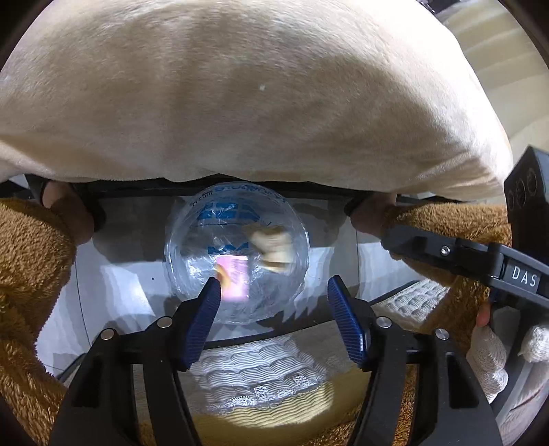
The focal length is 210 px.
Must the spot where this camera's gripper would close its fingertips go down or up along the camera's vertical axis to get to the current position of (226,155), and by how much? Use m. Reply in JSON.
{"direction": "up", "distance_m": 0.088}

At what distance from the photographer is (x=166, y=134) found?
0.328ft

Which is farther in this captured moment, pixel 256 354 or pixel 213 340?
pixel 213 340

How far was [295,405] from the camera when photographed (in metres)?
0.195

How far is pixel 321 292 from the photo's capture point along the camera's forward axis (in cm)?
56.5

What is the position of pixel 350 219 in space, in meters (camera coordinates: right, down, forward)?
(0.209, -0.028, 0.568)

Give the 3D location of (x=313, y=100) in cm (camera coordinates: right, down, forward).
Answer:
(1.9, -6.7, 9.5)

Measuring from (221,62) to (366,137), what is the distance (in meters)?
0.110

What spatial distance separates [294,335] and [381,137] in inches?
15.05

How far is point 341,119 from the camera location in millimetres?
112

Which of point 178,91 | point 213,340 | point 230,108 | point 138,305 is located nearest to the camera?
point 178,91

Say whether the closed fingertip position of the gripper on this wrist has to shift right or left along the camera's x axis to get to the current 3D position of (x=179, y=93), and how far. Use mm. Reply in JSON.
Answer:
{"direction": "left", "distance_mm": 43}

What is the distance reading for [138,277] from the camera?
1.288 feet

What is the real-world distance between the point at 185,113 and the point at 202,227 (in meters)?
0.380

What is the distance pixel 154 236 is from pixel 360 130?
1.453ft

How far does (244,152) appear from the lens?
0.469 ft

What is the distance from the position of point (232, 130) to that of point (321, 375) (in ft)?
1.048

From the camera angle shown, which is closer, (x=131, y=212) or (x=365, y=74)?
(x=365, y=74)

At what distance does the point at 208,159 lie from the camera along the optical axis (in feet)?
0.476

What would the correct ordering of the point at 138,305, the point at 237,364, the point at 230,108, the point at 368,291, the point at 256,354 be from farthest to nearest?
the point at 368,291, the point at 138,305, the point at 256,354, the point at 237,364, the point at 230,108

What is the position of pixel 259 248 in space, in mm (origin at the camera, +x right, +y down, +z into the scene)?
(-37, 44, 474)

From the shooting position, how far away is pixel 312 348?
0.333 metres

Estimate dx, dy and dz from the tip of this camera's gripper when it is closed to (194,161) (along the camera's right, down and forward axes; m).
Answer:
(-0.061, -0.085, 0.015)

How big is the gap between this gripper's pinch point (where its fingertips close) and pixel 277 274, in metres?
0.314

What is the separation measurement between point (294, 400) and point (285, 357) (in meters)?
0.114

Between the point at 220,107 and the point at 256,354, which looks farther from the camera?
the point at 256,354

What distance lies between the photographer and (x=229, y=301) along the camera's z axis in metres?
0.417
